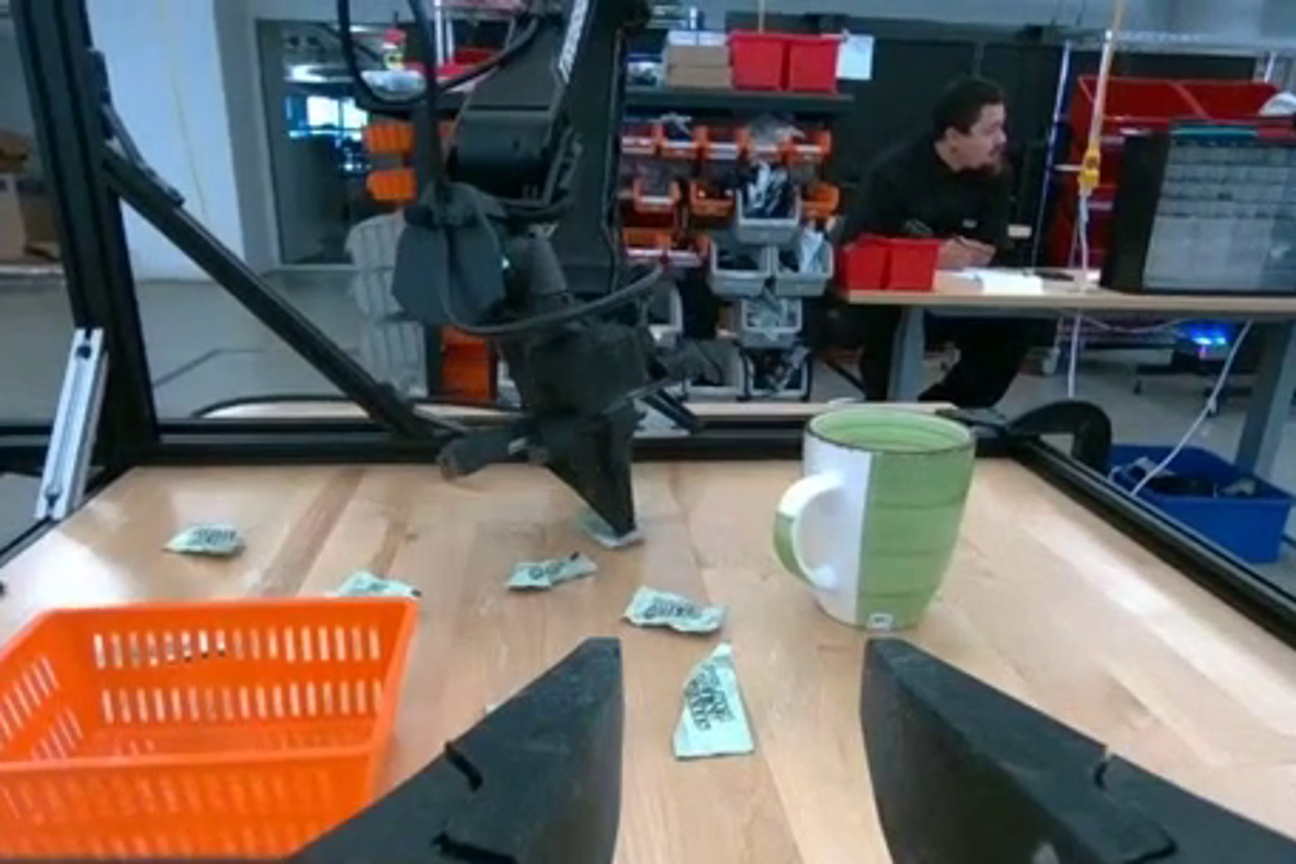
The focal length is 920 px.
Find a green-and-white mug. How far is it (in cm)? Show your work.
Pixel: (885, 513)
Edge pixels: (838, 618), (902, 405)
Size in pixels = sqrt((902 - 838)^2 + (618 - 405)^2) = 222 px
True size ≈ 12.0 cm
Depth = focal length * true size / size in pixels = 920 * 12.0 / 222 = 49.7 cm
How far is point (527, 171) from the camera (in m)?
0.530
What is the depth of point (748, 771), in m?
0.380
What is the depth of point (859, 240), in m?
2.294
